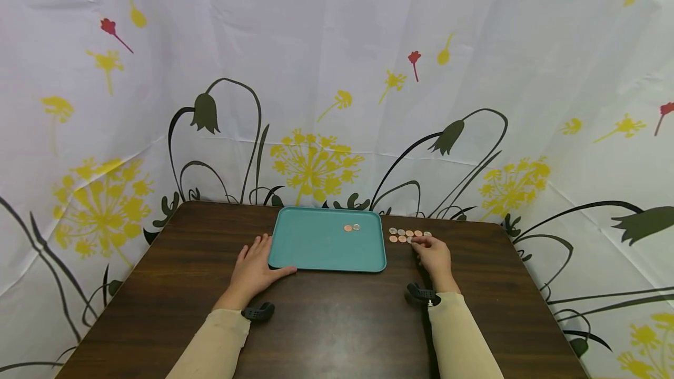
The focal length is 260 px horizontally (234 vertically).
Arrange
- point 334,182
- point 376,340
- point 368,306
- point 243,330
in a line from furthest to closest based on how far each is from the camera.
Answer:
point 334,182
point 368,306
point 376,340
point 243,330

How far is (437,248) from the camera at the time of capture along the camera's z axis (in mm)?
671

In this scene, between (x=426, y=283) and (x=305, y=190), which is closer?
(x=426, y=283)

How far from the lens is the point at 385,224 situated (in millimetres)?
808

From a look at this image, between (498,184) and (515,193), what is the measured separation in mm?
82

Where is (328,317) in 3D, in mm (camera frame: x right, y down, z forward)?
(-43, 312, 567)

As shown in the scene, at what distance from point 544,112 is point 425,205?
401 mm

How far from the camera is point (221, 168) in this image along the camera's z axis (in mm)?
722

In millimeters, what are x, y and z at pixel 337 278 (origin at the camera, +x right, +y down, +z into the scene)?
(-27, 248, 649)

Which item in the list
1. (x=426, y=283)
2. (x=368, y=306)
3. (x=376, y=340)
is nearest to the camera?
(x=376, y=340)

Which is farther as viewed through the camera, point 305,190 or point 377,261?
point 305,190

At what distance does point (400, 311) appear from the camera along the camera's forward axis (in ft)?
1.965

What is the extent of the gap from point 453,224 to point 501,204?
0.520 ft

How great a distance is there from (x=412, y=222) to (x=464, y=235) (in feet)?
0.546

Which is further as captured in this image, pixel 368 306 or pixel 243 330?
pixel 368 306

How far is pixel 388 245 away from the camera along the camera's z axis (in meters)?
0.741

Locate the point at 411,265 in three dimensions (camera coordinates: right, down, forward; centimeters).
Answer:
(17.6, 22.8, 70.1)

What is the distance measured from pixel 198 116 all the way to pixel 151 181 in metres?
0.211

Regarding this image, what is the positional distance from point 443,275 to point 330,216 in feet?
1.174

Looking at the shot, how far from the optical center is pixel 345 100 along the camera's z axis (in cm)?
59.3

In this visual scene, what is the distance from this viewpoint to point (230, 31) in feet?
1.630

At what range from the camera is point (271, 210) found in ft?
2.714

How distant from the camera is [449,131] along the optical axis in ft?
2.162
